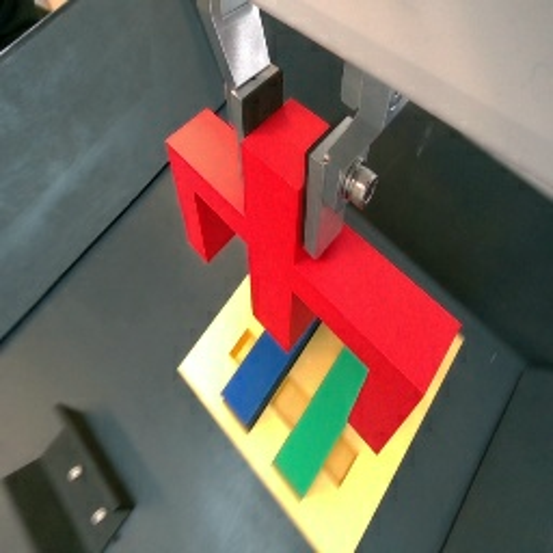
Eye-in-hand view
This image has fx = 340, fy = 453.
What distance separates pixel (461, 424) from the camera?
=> around 40 cm
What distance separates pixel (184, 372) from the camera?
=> around 39 cm
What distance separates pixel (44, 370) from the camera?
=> around 45 cm
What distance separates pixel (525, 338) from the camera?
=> around 40 cm
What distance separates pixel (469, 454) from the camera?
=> around 39 cm
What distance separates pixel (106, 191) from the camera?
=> around 51 cm
